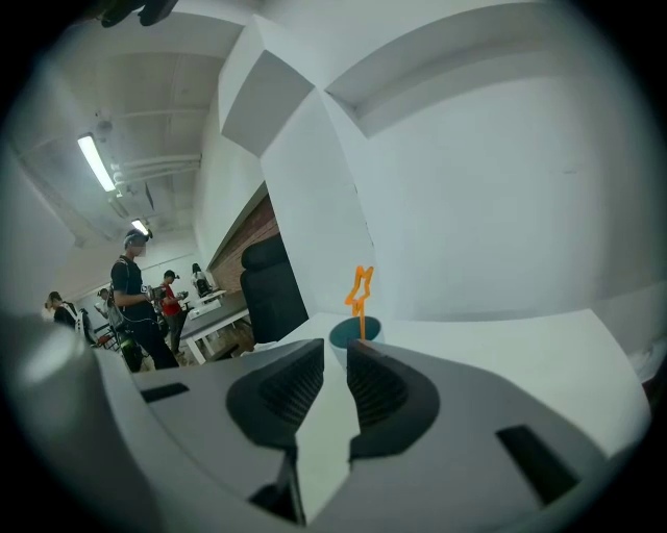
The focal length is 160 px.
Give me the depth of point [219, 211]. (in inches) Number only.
55.3
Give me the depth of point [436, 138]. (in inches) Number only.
13.0
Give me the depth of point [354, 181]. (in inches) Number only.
14.2
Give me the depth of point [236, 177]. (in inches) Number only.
37.1
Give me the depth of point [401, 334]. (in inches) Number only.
13.0
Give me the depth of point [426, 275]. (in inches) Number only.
18.7
